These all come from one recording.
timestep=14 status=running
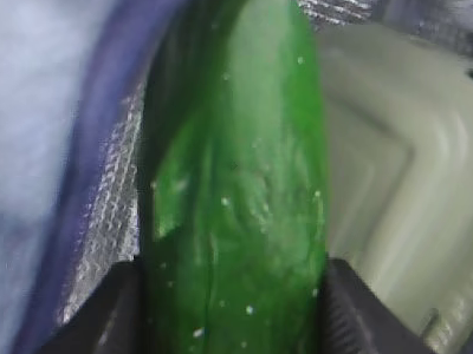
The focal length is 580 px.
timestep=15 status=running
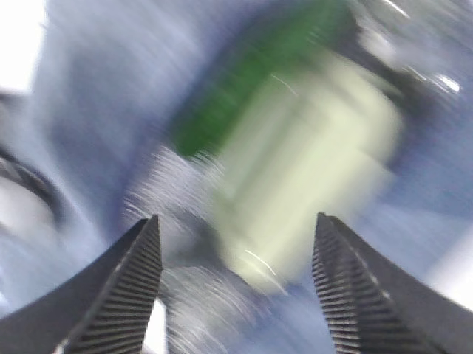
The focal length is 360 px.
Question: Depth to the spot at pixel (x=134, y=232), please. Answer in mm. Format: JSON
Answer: {"answer_mm": 103}

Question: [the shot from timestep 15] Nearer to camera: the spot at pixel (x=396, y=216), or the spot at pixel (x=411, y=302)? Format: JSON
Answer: {"answer": "spot at pixel (x=411, y=302)"}

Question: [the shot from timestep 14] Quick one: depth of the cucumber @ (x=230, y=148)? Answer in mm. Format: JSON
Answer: {"answer_mm": 94}

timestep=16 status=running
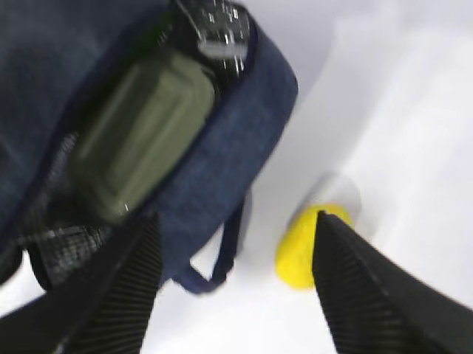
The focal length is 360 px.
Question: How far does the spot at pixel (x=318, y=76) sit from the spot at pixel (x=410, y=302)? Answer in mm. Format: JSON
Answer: {"answer_mm": 234}

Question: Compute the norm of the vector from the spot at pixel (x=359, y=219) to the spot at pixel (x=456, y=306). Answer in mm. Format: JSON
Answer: {"answer_mm": 195}

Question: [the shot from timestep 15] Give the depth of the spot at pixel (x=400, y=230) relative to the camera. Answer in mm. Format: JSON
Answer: {"answer_mm": 220}

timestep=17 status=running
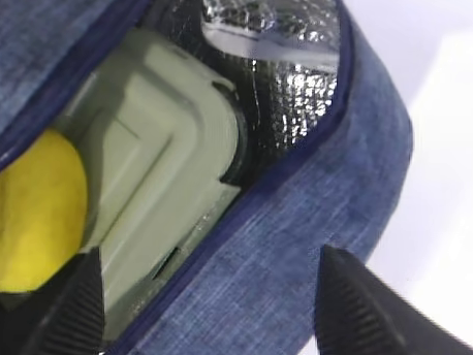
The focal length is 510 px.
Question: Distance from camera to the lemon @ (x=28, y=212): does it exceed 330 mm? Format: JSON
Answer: {"answer": false}

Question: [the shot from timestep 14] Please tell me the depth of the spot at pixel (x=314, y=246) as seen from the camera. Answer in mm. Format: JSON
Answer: {"answer_mm": 101}

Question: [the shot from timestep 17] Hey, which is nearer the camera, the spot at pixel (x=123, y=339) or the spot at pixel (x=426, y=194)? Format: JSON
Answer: {"answer": "spot at pixel (x=123, y=339)"}

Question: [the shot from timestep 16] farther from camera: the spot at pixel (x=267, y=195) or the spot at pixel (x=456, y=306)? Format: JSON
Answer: {"answer": "spot at pixel (x=267, y=195)"}

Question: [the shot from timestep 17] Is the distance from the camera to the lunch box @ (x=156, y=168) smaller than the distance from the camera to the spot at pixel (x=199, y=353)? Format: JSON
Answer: {"answer": false}

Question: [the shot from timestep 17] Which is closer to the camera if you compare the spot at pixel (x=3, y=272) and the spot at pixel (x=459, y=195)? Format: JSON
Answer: {"answer": "spot at pixel (x=3, y=272)"}

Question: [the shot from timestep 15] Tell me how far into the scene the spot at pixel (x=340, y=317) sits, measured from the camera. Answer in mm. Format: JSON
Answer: {"answer_mm": 96}

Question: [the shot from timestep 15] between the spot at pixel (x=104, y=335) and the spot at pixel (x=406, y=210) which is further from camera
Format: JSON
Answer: {"answer": "spot at pixel (x=406, y=210)"}

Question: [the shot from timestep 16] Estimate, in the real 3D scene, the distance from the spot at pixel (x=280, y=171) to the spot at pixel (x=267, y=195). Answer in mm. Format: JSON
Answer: {"answer_mm": 22}

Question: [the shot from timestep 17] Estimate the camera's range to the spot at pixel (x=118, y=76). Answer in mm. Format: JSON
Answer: {"answer_mm": 221}

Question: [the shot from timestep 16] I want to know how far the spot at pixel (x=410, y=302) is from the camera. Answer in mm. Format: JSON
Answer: {"answer_mm": 71}

